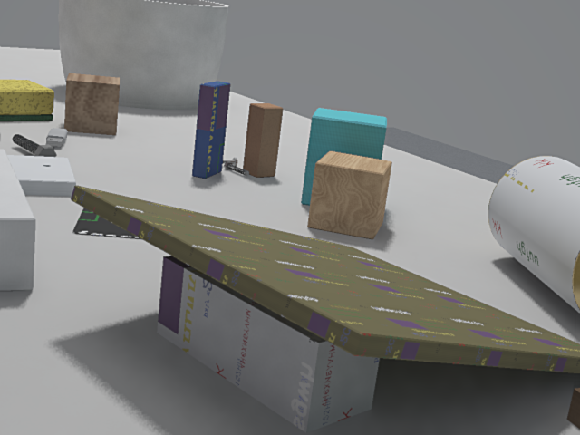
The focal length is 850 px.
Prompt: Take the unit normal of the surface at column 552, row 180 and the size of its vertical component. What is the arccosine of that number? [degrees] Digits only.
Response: 33

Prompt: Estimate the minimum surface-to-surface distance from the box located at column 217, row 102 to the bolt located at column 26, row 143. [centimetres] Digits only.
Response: 9.9

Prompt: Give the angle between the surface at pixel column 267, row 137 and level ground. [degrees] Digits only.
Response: 90

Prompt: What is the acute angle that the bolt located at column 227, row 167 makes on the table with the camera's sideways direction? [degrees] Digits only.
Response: 49

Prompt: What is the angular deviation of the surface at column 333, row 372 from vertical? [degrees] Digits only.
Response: 0

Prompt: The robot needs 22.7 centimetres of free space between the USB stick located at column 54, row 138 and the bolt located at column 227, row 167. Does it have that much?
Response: No.

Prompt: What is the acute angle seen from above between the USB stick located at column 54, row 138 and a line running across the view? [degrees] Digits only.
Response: 81

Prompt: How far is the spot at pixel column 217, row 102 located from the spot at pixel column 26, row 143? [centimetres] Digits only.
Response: 14.7

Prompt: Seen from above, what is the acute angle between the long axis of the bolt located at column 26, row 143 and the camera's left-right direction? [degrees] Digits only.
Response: 50

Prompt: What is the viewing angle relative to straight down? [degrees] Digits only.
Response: 74

